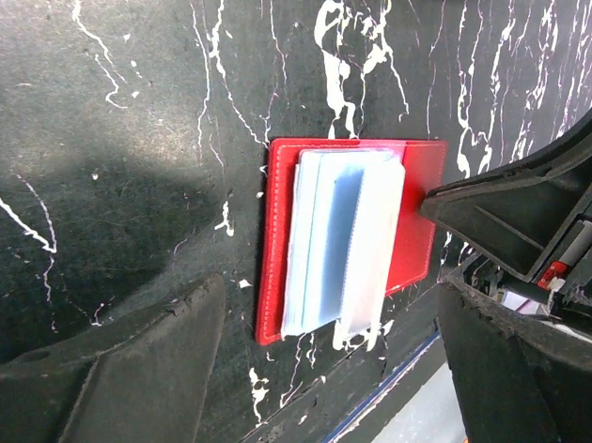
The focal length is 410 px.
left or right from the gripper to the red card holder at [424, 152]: right
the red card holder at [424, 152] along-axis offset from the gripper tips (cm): 12.3
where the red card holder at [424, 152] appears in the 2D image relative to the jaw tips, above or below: above
